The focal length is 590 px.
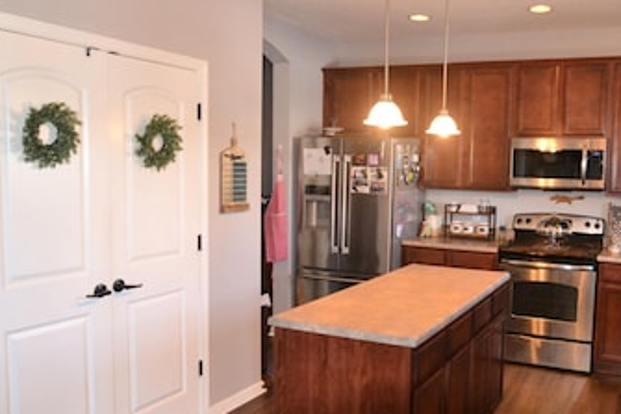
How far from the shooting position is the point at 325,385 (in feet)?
7.75

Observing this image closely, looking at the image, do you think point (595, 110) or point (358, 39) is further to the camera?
point (358, 39)

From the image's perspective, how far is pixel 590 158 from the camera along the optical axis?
4340mm

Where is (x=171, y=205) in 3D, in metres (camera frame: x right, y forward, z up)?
(-0.72, 3.39, 0.01)

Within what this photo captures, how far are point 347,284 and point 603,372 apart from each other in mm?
2129

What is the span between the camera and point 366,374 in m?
2.27

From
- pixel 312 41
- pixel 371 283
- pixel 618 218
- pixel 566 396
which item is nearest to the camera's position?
pixel 371 283

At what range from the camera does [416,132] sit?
511 cm

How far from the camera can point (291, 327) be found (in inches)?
94.7

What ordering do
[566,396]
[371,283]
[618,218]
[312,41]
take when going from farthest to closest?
1. [312,41]
2. [618,218]
3. [566,396]
4. [371,283]

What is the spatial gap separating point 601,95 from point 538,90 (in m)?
0.50

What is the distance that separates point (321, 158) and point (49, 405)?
2.80m

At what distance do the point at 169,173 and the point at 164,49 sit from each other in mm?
646

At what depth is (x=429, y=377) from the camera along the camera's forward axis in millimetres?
2344

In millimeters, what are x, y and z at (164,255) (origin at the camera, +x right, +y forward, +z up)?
(-756, 3374, -260)

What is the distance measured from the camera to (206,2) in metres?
3.51

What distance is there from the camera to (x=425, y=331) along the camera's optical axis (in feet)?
7.31

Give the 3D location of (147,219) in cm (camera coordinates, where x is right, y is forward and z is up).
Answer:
(-81, 327, -7)

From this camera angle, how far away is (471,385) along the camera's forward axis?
2861 millimetres

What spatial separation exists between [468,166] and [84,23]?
3.11m

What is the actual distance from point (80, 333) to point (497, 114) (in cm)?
342

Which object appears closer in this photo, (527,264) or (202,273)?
(202,273)

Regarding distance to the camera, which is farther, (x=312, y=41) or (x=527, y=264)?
(x=312, y=41)
